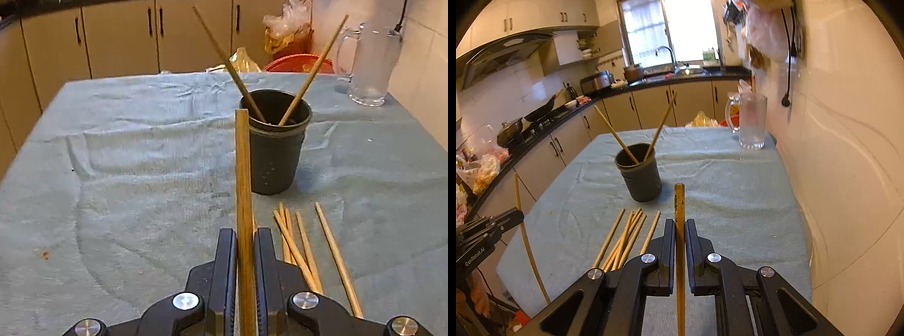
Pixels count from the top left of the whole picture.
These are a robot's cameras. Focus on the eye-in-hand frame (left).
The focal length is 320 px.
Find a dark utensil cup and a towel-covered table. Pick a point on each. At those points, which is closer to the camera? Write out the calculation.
Dark utensil cup: at (275, 142), depth ≈ 33.4 cm
Towel-covered table: at (144, 184), depth ≈ 38.1 cm
Depths: 33.4 < 38.1
Closer: dark utensil cup
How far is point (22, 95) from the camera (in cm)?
129.9
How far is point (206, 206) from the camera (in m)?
0.36
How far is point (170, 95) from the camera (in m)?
0.57
